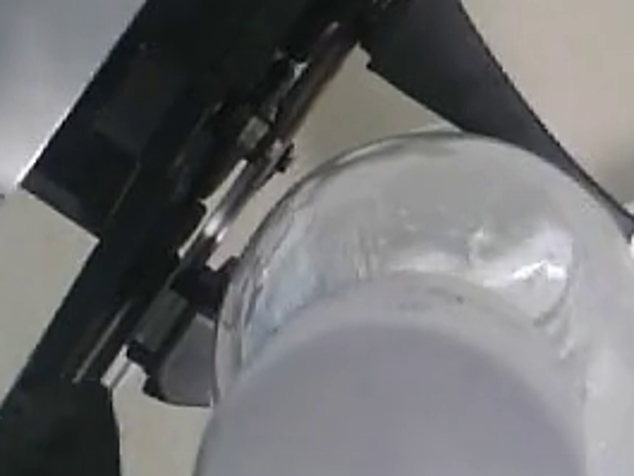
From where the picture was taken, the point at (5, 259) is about 40.0 centimetres away.
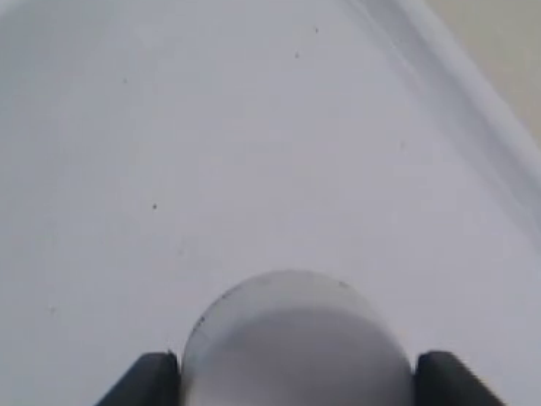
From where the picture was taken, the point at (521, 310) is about 23.0 centimetres away.
